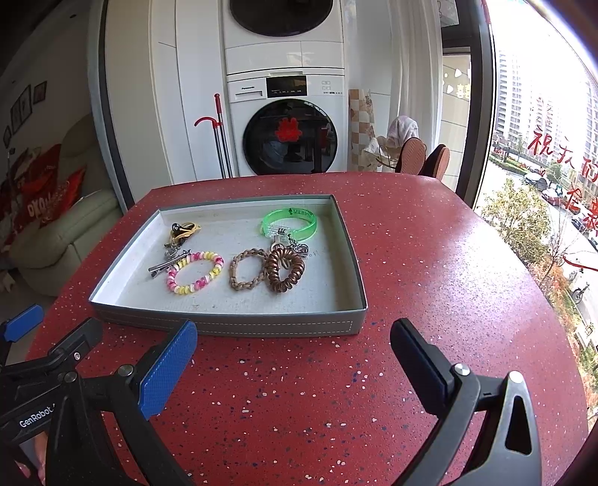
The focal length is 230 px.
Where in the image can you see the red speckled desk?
(429, 261)

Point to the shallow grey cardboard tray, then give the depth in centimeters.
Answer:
(224, 326), 17.9 centimeters

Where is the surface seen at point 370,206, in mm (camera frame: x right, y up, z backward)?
(132, 83, -371)

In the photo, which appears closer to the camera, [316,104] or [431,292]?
[431,292]

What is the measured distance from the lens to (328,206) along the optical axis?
333 mm

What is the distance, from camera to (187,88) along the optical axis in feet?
2.881

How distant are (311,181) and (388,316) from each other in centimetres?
34.5

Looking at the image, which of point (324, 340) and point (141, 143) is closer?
point (324, 340)

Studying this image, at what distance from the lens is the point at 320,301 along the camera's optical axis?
0.715 ft

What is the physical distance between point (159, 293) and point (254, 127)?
1066 millimetres

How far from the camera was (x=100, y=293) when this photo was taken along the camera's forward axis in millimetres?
200

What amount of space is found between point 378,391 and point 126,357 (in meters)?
0.233

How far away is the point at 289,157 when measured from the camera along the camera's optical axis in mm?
1151

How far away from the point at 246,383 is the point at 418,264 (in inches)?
9.14

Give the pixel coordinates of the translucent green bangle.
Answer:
(289, 223)

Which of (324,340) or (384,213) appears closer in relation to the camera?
(324,340)

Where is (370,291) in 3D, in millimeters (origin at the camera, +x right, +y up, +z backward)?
(81, -37, -228)

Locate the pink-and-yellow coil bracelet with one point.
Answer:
(194, 272)

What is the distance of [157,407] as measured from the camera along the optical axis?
60 millimetres

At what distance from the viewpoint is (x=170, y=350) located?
0.264ft

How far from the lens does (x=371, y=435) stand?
119mm
